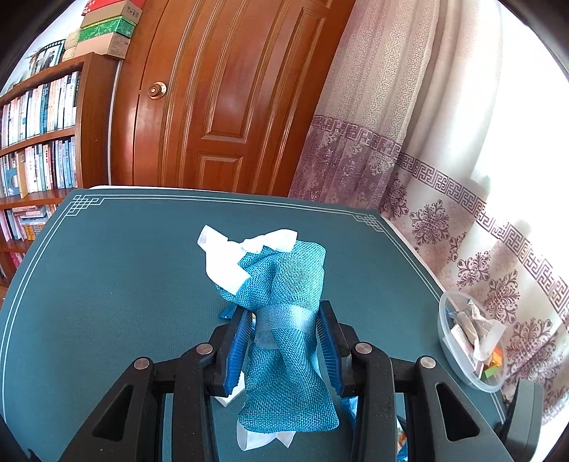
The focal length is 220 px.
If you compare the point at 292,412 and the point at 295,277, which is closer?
the point at 292,412

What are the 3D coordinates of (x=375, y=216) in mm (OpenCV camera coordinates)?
(243, -91, 561)

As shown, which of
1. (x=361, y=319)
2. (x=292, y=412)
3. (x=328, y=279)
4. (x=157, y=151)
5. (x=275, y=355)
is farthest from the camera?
(x=157, y=151)

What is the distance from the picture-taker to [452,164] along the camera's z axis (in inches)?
15.95

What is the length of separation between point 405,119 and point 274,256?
58.2 cm

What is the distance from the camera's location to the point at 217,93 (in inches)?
25.39

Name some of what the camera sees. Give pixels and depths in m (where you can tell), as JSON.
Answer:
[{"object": "tub", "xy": [448, 341], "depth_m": 0.232}, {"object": "teal woven pouch", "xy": [288, 277], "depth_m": 0.102}, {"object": "bookshelf", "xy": [43, 138]}, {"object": "green table mat", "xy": [125, 284], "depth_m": 0.206}, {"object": "wooden door", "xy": [231, 100], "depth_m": 0.681}, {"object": "patterned curtain", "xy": [445, 178], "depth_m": 0.433}]

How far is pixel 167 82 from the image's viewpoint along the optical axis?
54.2 cm

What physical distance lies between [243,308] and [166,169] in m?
0.888

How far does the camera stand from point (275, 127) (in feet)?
2.654

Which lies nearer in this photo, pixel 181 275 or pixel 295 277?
pixel 295 277

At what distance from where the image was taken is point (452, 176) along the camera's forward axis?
1.403 feet

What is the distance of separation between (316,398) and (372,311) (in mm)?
251

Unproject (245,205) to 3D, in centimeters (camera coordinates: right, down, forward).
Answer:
(-7.8, -8.4, 40.9)

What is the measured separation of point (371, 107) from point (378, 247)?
36.4 centimetres

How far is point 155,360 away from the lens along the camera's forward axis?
161mm

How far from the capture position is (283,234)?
105 millimetres

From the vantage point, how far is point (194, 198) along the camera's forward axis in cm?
38.3
